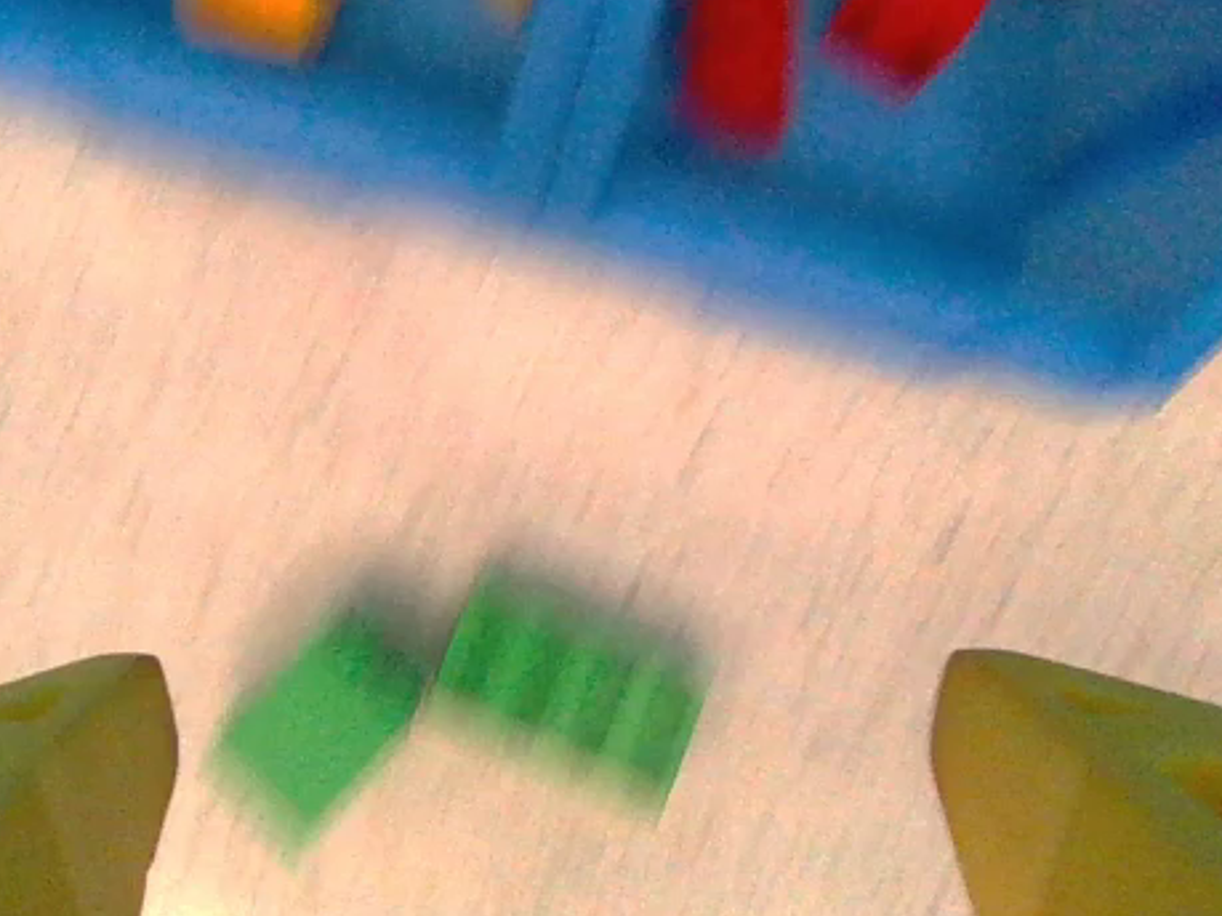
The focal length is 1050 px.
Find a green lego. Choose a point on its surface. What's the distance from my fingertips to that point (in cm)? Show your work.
Where the fingertips would meet: pixel (552, 706), depth ≈ 9.3 cm
Green lego: pixel (299, 746), depth ≈ 23.6 cm
Forward = object depth - fingertip depth = 23.6 - 9.3 = 14.3 cm
Right of the fingertips ≈ -5.5 cm
Down from the fingertips ≈ 6.2 cm
Distance = sqrt(forward^2 + right^2 + down^2) = sqrt(14.3^2 + (-5.5)^2 + 6.2^2) = 16.5 cm
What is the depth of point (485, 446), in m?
0.28
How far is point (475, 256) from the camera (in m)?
0.29
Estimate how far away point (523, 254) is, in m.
0.29
